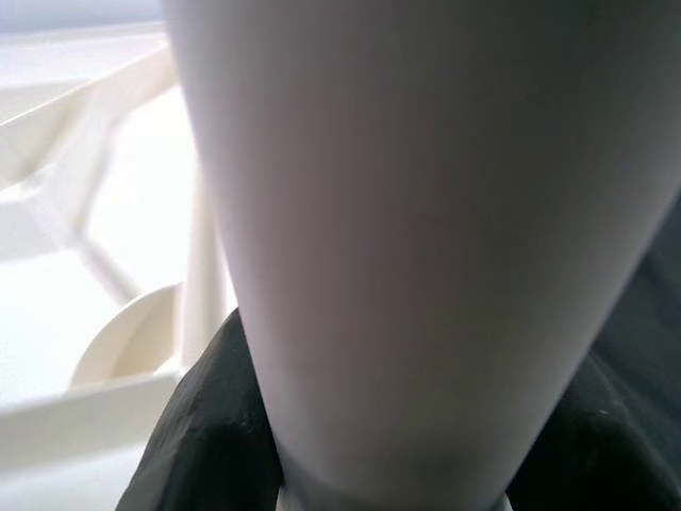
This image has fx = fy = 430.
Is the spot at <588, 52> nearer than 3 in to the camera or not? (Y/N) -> Y.
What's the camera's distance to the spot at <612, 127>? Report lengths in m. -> 0.042
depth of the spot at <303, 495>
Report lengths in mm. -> 65
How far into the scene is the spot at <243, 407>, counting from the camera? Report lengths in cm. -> 5.9
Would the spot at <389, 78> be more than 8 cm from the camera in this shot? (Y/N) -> N.
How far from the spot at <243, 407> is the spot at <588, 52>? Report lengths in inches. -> 2.2
